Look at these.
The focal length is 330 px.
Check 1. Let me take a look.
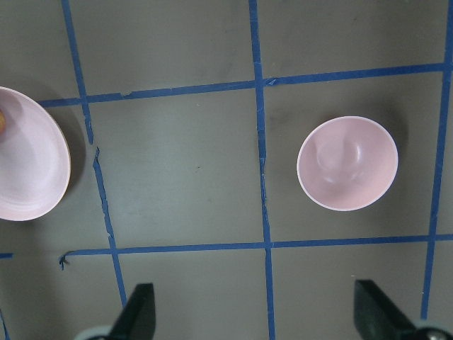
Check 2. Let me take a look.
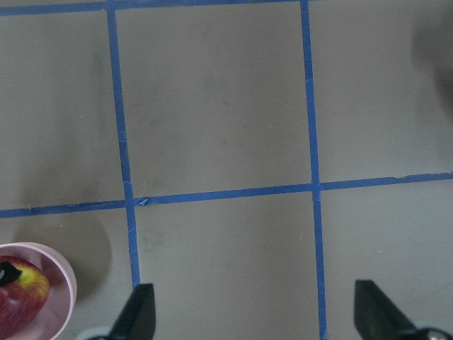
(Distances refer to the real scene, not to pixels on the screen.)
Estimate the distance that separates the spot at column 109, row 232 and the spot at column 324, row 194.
They're about 275 mm apart.
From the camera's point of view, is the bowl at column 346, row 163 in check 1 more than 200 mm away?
yes
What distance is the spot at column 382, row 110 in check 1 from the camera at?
It's about 430 mm away.
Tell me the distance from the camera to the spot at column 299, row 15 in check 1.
Estimated at 404 mm.
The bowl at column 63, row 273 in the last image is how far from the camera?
354 mm, roughly.
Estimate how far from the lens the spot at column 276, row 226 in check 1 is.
488 mm.
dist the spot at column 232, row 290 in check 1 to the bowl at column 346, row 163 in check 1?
I get 266 mm.
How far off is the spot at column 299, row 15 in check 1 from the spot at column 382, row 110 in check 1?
Best guess: 161 mm.
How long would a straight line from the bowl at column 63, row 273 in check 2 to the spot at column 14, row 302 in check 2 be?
roughly 50 mm
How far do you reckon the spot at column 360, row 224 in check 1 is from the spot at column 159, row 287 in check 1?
roughly 329 mm
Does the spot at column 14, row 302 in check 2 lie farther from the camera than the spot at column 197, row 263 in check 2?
no
